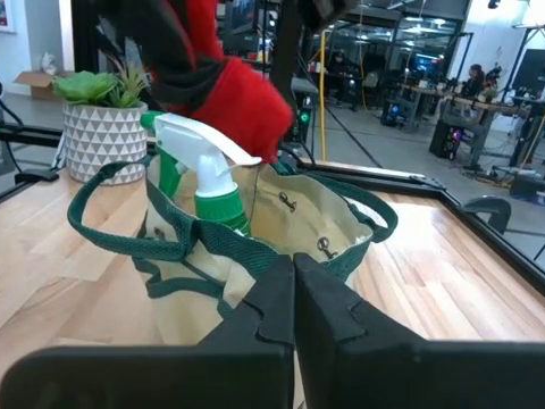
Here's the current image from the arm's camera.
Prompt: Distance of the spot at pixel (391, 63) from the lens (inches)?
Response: Roughly 221.8 inches.

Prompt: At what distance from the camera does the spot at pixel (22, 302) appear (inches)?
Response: Depth: 12.6 inches.

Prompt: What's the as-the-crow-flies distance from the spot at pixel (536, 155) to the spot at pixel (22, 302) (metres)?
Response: Approximately 5.778 metres.

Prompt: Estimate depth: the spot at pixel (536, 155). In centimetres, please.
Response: Depth: 479.0 centimetres.

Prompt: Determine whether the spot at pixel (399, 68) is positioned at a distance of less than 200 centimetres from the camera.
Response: No

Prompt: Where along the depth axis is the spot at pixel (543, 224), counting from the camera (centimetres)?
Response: 339.0 centimetres or so.

